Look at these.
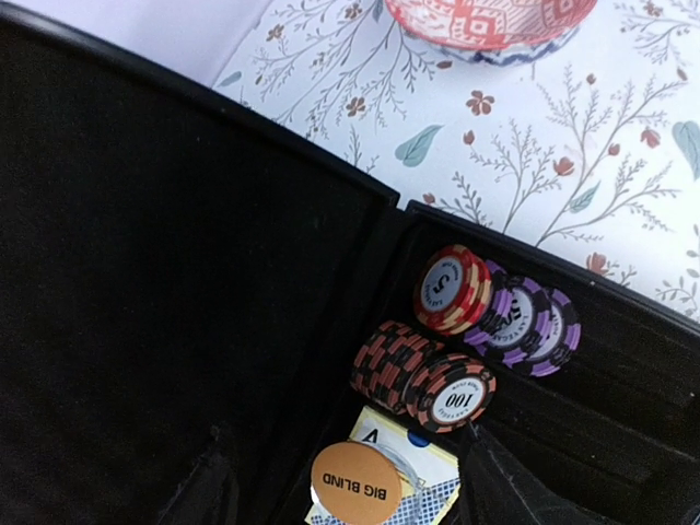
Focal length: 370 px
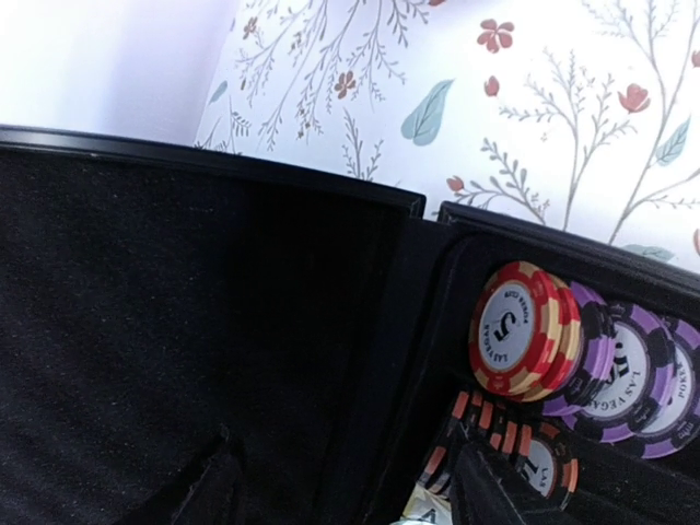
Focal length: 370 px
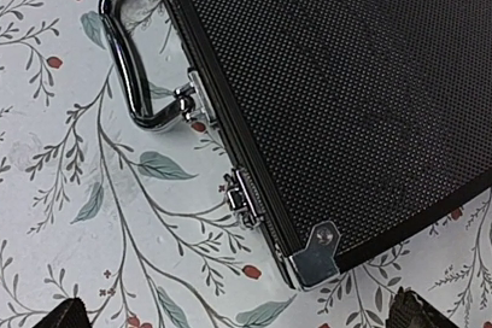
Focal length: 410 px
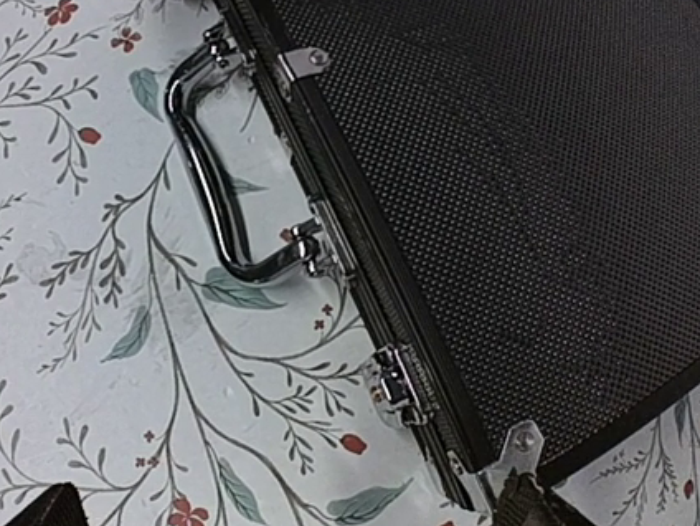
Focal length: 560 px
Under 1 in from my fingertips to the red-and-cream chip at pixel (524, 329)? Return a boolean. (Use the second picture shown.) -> False
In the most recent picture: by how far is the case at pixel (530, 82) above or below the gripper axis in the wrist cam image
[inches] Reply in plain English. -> The up/down offset of the case at pixel (530, 82) from the tool axis, in the gripper frame, is 2.3 in up.
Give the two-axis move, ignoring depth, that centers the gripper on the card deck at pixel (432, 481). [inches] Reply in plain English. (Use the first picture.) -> Centering the claw on the card deck at pixel (432, 481) means moving it 1.6 in right and 3.1 in down.
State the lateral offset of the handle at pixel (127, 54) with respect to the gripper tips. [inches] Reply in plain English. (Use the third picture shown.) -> With respect to the gripper tips, the lateral displacement of the handle at pixel (127, 54) is 2.5 in left.
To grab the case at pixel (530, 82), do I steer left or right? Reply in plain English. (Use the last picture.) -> The lateral correction needed for the case at pixel (530, 82) is to the right.
